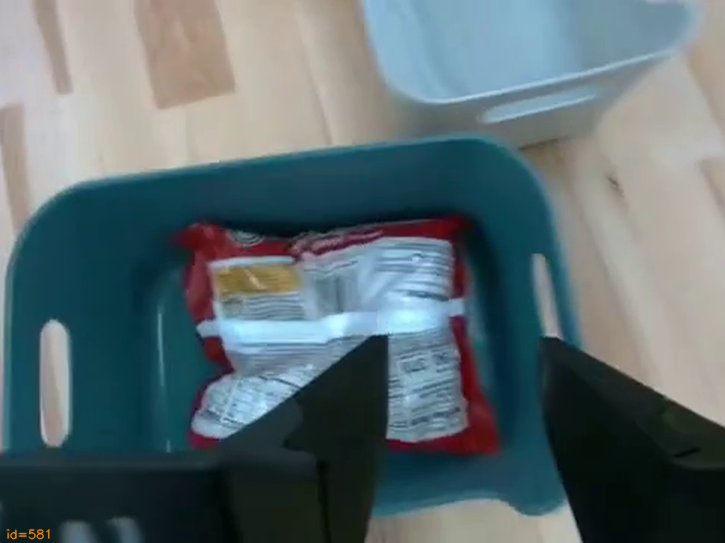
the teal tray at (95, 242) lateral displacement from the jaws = Left: 6 in
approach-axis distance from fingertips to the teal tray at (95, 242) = 4 in
